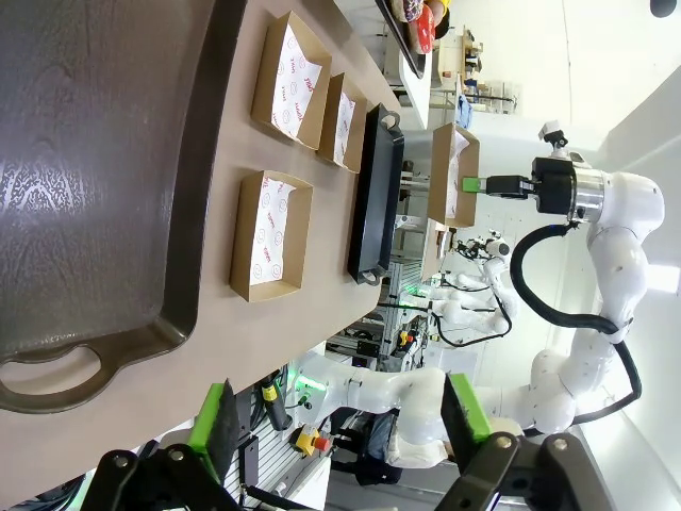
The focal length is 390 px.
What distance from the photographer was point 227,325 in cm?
41.8

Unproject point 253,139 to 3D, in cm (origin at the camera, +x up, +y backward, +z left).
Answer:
(13.6, -41.4, 9.7)

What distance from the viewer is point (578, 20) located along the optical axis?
11.661ft

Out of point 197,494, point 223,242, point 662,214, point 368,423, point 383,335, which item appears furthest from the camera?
point 368,423

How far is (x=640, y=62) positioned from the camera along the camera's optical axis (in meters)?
3.210

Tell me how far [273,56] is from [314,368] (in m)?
0.794

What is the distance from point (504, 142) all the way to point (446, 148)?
403.4cm

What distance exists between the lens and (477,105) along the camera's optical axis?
4249mm

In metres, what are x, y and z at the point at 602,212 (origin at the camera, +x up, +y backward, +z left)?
(0.075, -0.499, -0.409)

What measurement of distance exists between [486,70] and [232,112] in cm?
476.9

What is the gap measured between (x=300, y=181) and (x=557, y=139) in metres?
0.409

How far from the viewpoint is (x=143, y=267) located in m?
0.286

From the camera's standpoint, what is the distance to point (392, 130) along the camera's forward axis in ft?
3.054

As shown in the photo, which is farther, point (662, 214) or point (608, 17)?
point (608, 17)

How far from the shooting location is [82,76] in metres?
0.196

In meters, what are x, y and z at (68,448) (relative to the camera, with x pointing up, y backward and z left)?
(-0.146, -0.220, 0.210)

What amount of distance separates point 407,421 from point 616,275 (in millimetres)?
592

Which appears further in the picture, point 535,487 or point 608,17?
point 608,17

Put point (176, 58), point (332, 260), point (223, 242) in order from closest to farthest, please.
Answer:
point (176, 58)
point (223, 242)
point (332, 260)

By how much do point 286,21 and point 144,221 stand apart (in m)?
0.275

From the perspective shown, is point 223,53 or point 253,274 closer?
point 223,53

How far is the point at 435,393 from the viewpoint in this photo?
87.2cm

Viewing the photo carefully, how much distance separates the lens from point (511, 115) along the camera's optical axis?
153.03 inches
